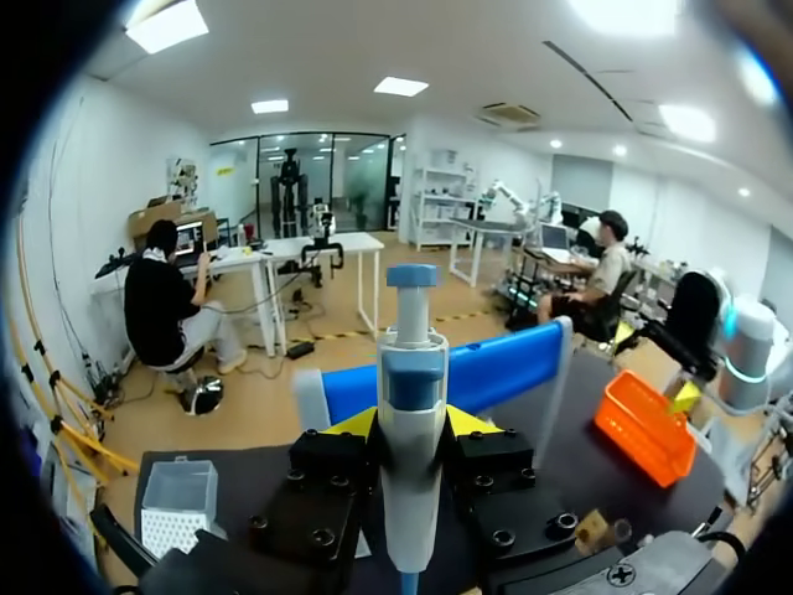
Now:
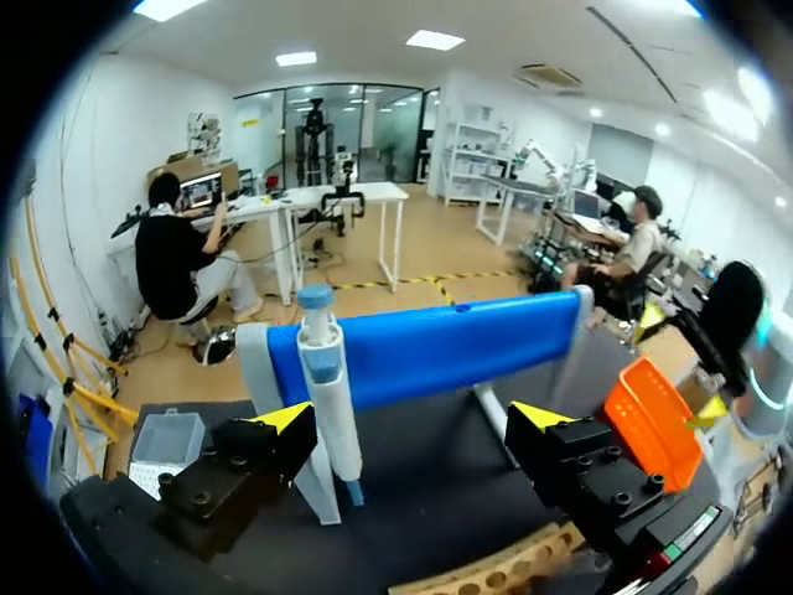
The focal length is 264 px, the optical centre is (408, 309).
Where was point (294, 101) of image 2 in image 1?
[266, 149]
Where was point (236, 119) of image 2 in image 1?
[211, 167]
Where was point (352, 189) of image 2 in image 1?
[330, 240]
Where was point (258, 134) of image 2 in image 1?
[232, 183]
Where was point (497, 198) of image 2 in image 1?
[467, 240]
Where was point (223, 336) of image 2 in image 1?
[210, 386]
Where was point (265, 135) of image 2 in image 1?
[239, 185]
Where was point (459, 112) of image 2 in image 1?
[425, 157]
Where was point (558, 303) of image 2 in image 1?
[544, 334]
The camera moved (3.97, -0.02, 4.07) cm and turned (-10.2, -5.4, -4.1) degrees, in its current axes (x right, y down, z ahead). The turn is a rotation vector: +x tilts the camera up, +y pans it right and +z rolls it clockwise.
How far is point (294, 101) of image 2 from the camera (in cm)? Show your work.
Match in image 1: (266, 149)
Lens distortion: too large to triangulate
Estimated depth ≈ 361.7 cm
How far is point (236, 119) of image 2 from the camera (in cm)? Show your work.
Match in image 1: (211, 167)
Lens distortion: too large to triangulate
Estimated depth ≈ 337.8 cm
